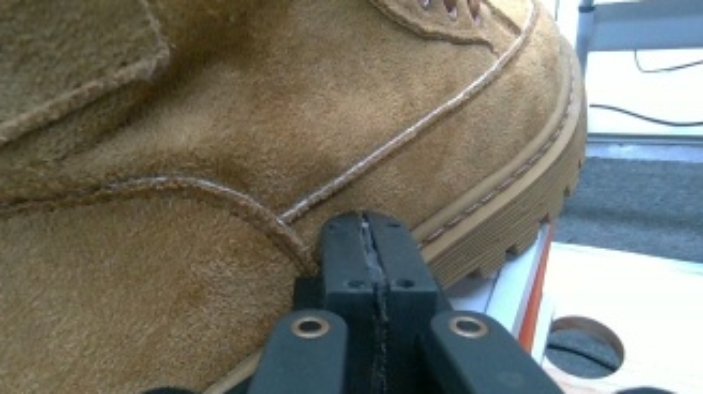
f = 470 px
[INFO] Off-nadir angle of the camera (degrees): 54
